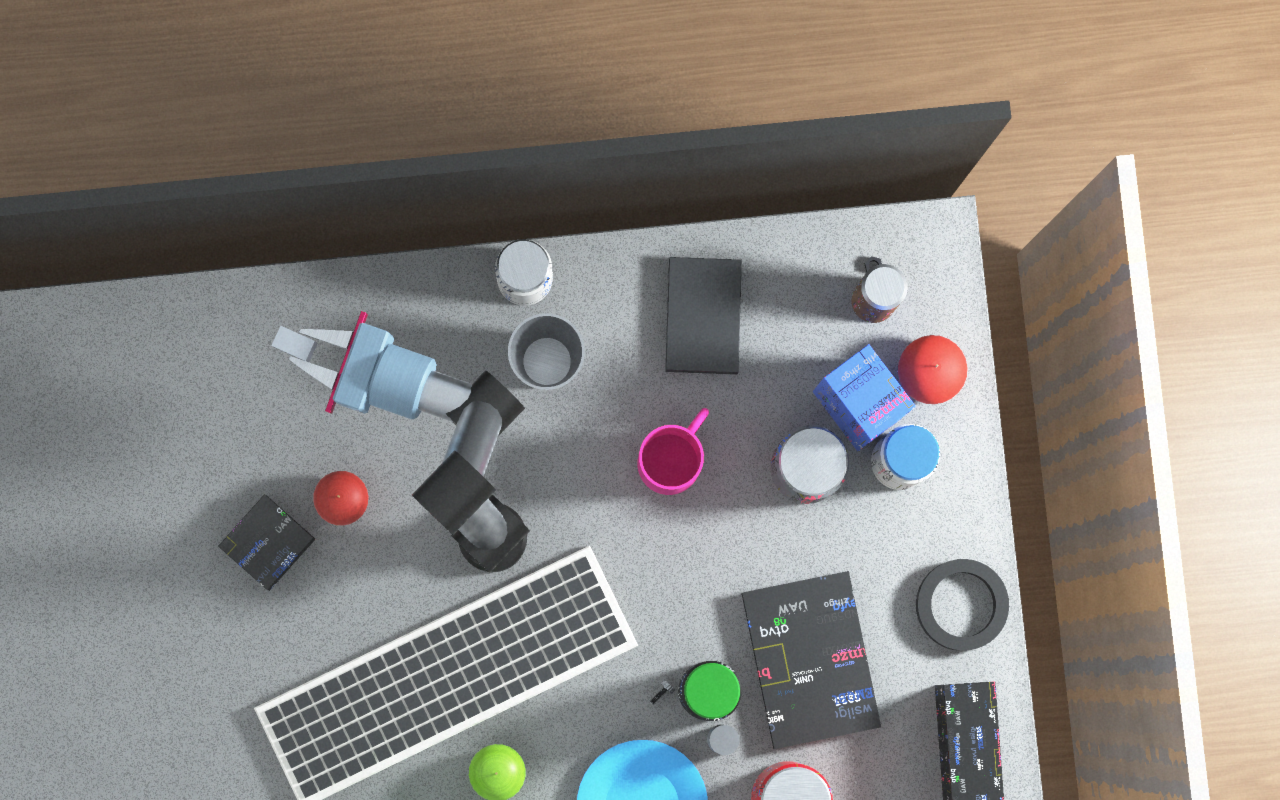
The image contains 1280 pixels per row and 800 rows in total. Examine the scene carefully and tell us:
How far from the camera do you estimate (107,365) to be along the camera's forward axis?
3.657 metres

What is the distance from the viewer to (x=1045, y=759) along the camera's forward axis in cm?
431.3

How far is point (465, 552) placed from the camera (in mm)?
3610

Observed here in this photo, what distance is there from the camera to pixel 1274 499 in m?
4.354

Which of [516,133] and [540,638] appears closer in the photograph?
[540,638]

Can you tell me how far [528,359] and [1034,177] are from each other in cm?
103.6

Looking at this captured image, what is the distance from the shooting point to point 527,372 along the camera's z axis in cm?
366.3

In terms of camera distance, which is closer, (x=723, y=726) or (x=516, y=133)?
(x=723, y=726)

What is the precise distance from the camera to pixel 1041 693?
4.322m

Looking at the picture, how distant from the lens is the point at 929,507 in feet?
12.015

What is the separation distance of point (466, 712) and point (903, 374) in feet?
2.113

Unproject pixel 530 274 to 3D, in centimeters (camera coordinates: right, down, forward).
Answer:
(-12.6, -14.4, 356.1)

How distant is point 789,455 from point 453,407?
40.1 centimetres

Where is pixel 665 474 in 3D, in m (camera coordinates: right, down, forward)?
(0.030, 0.088, 3.655)

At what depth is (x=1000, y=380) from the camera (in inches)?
171.72

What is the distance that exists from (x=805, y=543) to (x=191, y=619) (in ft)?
2.381

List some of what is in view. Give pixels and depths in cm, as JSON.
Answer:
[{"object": "box", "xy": [266, 542], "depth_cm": 361.2}]

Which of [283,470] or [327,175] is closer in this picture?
[327,175]
